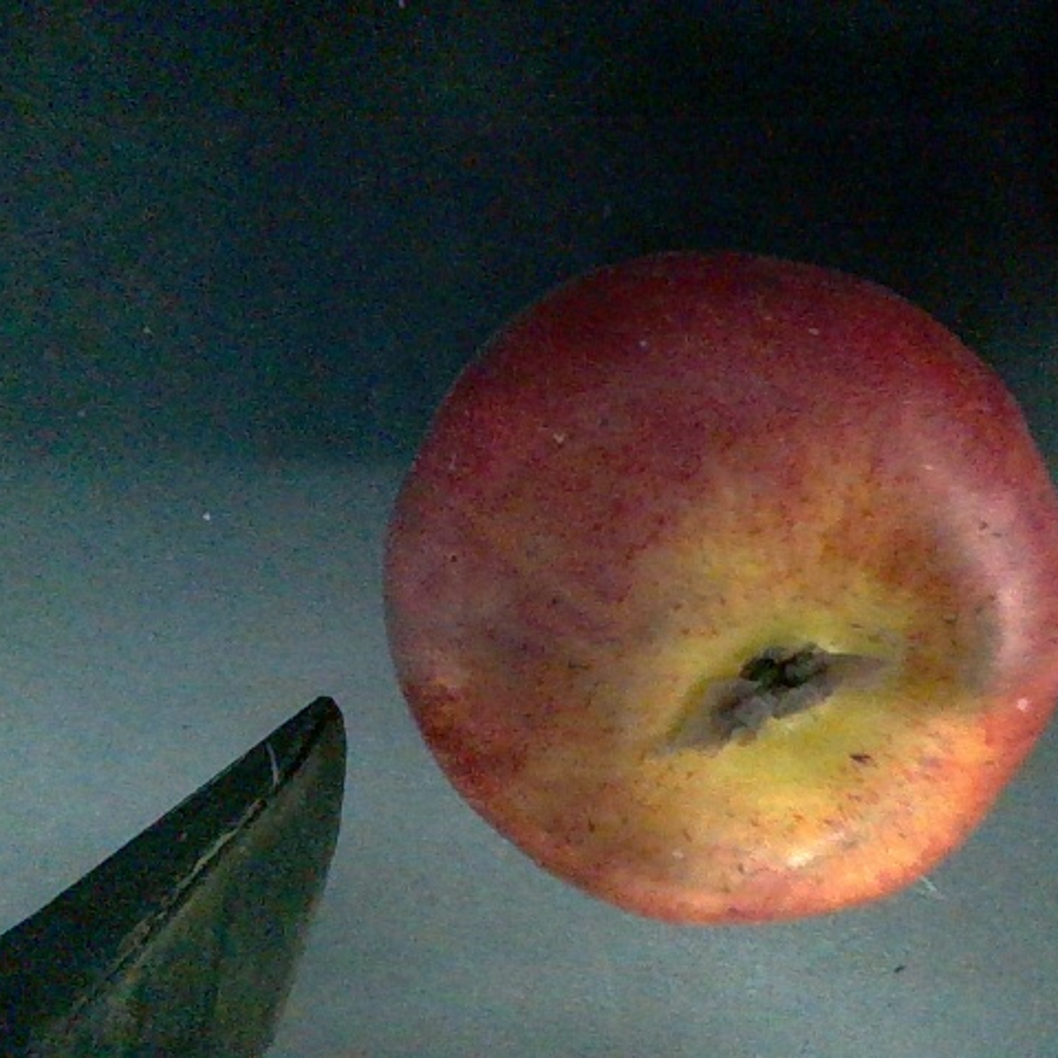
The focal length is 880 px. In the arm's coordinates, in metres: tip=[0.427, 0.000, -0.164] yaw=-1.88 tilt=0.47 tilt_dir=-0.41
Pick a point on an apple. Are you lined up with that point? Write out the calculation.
Apple: at (732, 587)
Where the gripper would land: (701, 736)
Gap right in the picture ≈ -0.001 m
Gap up in the picture ≈ 0.020 m
Picture right, in the arm's axes = (cos(yaw), sin(yaw)) = (cos(-1.88), sin(-1.88)) = (-0.304, -0.953)
Picture up, in the arm's axes = (-sin(yaw), cos(yaw)) = (0.953, -0.304)
Move = gap right · picture right + gap up · picture up = -0.001 · (-0.304, -0.953) + 0.020 · (0.953, -0.304) = (0.019, -0.005) m
Goal = tip + move = (0.427, 0.000) + (0.019, -0.005) = (0.446, -0.005) m
Distance to move = √(0.019² + (-0.005)²) = 0.01965 m
Lined up (within 0.02 m)? 0.01965 < 0.02, so yes
